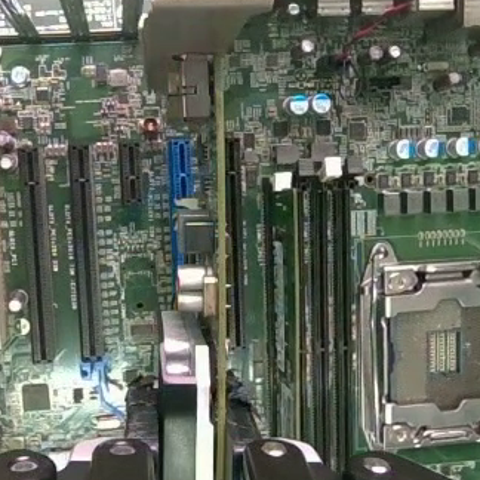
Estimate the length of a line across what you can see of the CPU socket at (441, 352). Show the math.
Real size ≈ 8.4 cm
Opposite edges: (440, 262), (443, 444)
Size in the image = √((443 − 440)² + (444 − 262)²) = 182 px
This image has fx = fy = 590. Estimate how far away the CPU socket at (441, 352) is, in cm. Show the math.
Depth = focal length × real size ÷ size in the image = 590 × 8.4 ÷ 182 = 27.2 cm
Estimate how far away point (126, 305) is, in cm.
25.3
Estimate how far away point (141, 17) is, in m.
0.218
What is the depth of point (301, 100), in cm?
24.1
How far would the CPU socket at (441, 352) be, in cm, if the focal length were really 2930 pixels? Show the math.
Depth = focal length × real size ÷ size in the image = 2930 × 8.4 ÷ 182 = 135.2 cm
